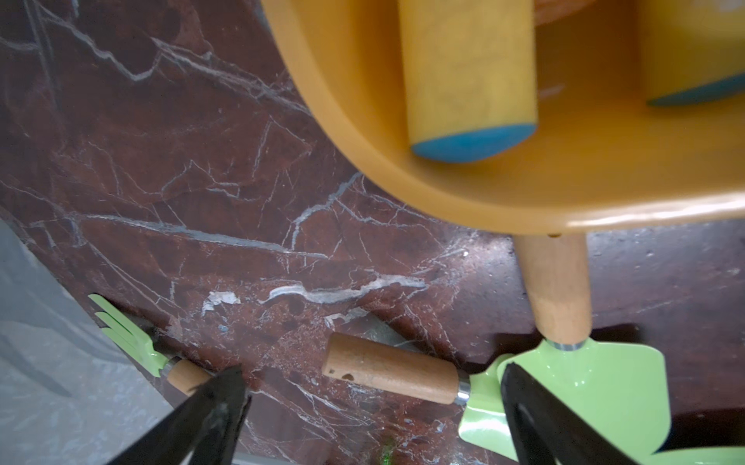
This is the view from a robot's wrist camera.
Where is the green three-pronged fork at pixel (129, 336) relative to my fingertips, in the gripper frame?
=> left: 24.9 cm, then down: 12.3 cm, then forward: 13.1 cm
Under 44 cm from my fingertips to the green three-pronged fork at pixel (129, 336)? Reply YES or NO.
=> YES
